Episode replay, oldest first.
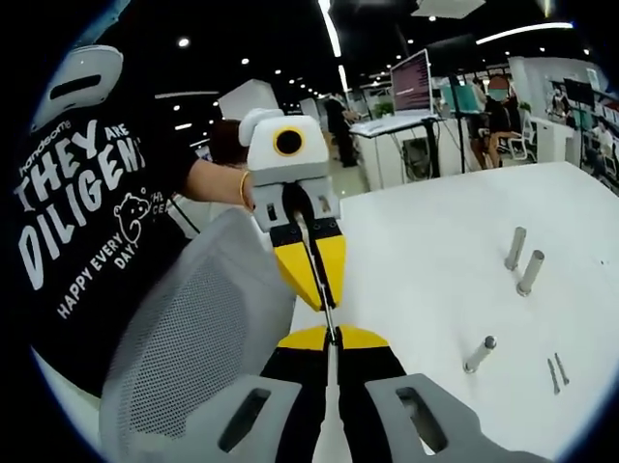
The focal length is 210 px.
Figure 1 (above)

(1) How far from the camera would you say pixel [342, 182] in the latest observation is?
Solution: 3.031 m.
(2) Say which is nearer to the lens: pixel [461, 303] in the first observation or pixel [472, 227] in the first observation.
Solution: Pixel [461, 303] in the first observation.
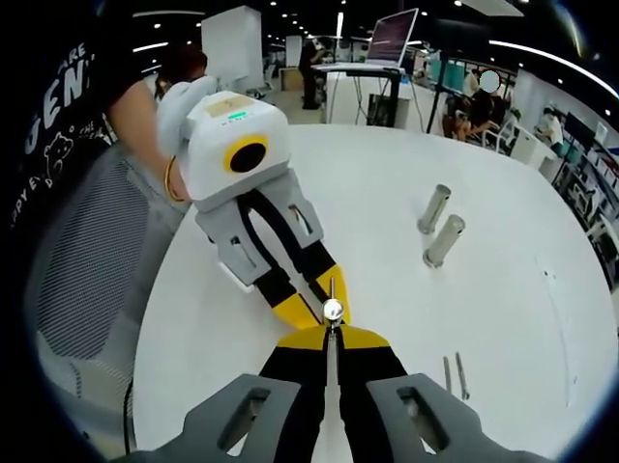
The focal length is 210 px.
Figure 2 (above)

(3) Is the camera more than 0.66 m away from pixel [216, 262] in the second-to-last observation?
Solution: No.
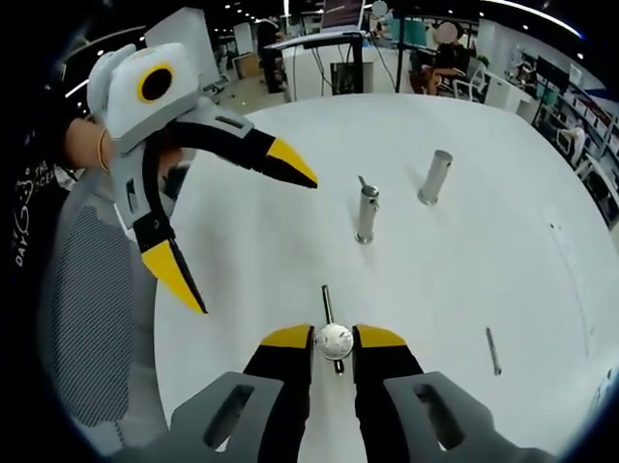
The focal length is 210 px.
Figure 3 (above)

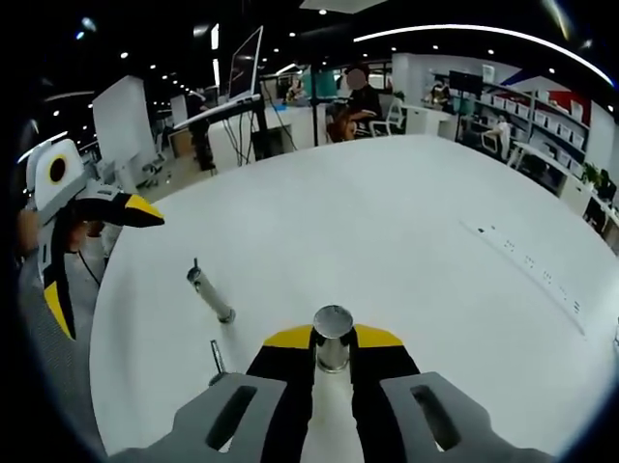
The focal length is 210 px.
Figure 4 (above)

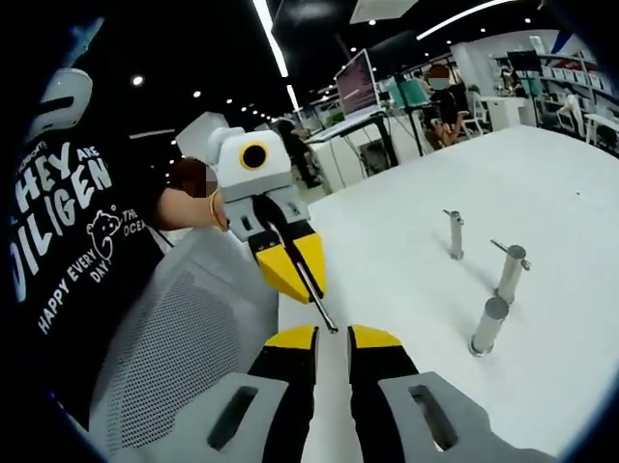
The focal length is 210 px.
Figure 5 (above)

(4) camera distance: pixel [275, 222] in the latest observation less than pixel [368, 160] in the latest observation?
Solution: Yes.
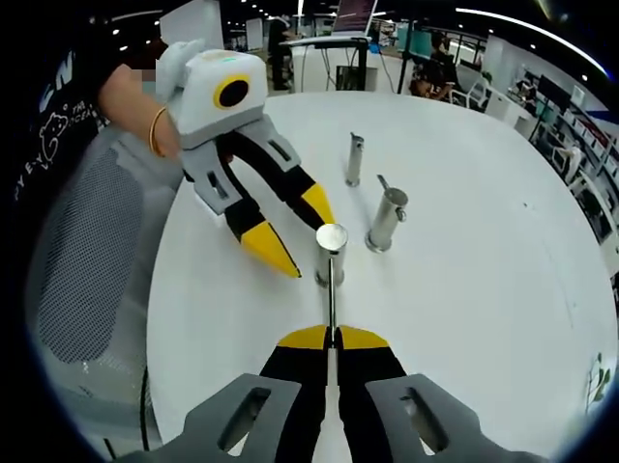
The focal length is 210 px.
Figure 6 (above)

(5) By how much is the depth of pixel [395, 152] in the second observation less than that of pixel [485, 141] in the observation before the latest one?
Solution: 0.096 m.
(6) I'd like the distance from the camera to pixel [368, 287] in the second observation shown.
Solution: 0.193 m.
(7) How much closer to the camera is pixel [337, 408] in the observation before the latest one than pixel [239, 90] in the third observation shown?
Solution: 2.969 m.
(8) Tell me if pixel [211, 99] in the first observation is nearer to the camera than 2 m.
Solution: No.
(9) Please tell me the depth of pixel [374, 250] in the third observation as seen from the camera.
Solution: 0.188 m.
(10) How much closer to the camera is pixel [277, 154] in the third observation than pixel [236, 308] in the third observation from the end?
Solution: 0.032 m.
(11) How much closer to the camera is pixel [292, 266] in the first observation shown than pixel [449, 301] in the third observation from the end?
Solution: 0.036 m.
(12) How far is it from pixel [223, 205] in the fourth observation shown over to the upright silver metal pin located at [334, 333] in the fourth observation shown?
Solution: 0.308 m.
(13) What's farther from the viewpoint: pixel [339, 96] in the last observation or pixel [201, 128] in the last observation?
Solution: Pixel [339, 96] in the last observation.
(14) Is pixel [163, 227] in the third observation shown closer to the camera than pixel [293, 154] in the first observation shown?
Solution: Yes.
